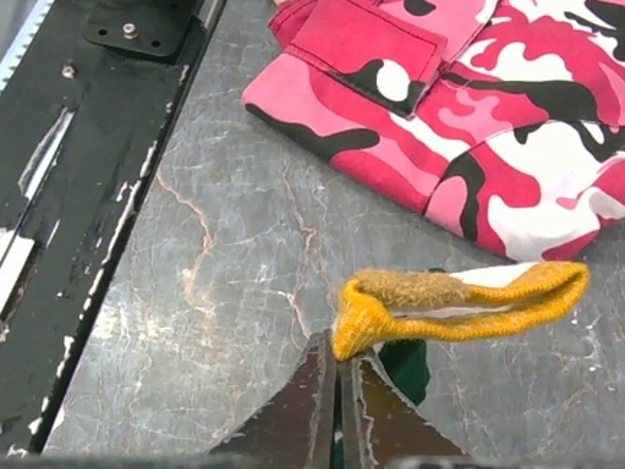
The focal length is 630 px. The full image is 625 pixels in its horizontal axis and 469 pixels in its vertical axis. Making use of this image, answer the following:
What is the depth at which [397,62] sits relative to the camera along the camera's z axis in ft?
1.397

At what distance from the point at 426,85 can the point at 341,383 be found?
1.118 ft

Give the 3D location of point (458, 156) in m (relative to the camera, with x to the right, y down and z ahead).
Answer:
(0.094, -0.049, 0.397)

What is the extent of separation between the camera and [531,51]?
435 millimetres

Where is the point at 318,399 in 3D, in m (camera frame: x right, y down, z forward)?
(0.001, 0.026, 0.098)

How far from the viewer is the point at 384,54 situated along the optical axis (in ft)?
1.408

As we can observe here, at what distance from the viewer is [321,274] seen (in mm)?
394

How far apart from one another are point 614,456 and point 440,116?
0.777ft

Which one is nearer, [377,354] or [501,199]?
[377,354]

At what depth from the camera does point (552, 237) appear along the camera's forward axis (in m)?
0.365

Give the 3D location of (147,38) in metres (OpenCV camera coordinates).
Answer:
(-0.117, -0.141, 0.467)

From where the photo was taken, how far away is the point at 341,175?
0.429 meters

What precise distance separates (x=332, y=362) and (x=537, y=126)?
0.342 metres

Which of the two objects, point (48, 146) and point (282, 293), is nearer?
point (282, 293)

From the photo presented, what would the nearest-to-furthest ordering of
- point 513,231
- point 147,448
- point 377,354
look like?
point 377,354 < point 147,448 < point 513,231

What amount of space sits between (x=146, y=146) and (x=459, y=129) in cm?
21.0

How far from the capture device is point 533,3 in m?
0.454

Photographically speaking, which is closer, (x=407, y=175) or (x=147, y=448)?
(x=147, y=448)

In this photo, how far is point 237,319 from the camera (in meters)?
0.378

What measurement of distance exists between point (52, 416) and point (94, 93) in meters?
0.224

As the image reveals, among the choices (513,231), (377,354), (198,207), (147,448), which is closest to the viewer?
(377,354)

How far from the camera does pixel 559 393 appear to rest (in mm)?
361

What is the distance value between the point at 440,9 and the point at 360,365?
1.287 feet
